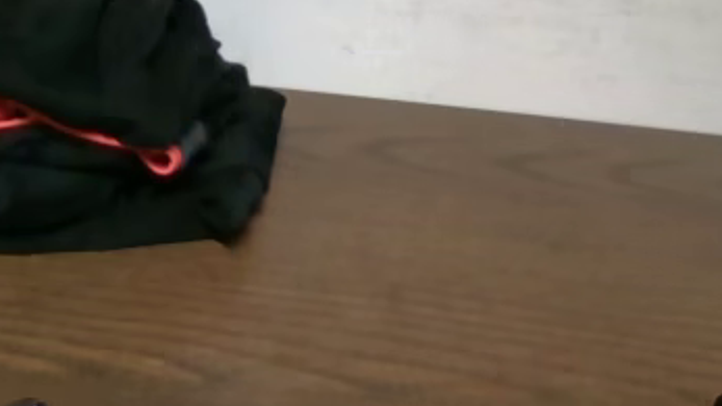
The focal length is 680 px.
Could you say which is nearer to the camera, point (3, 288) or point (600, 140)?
point (3, 288)

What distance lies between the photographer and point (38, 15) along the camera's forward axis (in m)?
0.392

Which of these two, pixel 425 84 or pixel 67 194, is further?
pixel 425 84

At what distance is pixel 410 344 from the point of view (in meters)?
0.355

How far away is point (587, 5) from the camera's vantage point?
58.5 cm

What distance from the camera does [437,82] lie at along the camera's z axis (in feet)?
2.022

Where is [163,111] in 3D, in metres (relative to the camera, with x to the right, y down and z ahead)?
(-0.110, -0.051, 0.378)

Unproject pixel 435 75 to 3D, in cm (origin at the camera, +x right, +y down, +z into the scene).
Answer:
(6.8, -11.6, 61.4)

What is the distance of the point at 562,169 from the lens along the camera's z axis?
54.9 cm

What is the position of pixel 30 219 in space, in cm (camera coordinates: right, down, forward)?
(-18.0, 0.9, 36.9)

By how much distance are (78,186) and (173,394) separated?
0.450 ft

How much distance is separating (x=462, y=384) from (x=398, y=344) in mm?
39

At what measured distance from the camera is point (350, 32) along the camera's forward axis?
0.590 metres

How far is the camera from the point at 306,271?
39.4 centimetres

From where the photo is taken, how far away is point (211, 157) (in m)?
0.418

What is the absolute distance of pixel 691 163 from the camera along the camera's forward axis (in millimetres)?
589

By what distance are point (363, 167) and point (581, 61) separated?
0.248m

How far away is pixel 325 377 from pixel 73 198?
0.568 ft

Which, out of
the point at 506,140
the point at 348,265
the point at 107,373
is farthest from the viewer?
the point at 506,140

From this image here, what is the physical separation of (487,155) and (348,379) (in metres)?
0.279

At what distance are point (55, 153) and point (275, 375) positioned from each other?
6.69 inches

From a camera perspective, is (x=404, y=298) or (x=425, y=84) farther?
(x=425, y=84)

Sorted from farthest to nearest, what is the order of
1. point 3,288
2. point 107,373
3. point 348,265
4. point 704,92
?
point 704,92, point 348,265, point 3,288, point 107,373
